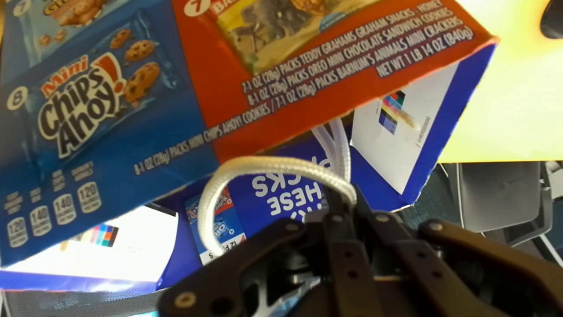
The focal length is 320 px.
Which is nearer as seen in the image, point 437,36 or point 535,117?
point 437,36

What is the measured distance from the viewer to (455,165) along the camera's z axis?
3.273 feet

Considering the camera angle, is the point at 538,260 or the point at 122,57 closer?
the point at 538,260

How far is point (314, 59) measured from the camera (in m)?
0.14

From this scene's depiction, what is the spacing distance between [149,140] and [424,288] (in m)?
0.13

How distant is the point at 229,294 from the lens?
3.45 inches

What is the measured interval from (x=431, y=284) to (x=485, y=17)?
528 mm

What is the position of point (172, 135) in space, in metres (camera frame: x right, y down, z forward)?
(-0.051, -0.012, 0.150)

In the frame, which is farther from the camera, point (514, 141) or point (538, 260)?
point (514, 141)

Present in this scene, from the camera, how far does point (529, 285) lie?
0.306ft

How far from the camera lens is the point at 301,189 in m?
0.29

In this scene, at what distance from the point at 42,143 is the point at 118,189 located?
0.06 meters

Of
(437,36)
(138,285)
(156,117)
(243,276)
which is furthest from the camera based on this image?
(138,285)

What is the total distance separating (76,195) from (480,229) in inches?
47.17

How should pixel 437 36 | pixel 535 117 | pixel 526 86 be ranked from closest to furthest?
1. pixel 437 36
2. pixel 526 86
3. pixel 535 117

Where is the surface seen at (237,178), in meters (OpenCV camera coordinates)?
(-0.044, 0.018, 0.309)

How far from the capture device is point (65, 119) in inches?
6.73

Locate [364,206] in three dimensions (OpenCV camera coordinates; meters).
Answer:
(0.036, 0.020, 0.141)

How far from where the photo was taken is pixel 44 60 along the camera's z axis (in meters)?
0.19

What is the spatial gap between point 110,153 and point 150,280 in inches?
6.37

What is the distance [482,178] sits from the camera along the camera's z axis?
1123mm

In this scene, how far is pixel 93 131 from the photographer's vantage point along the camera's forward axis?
0.16 m

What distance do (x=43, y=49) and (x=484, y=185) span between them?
1.26 metres
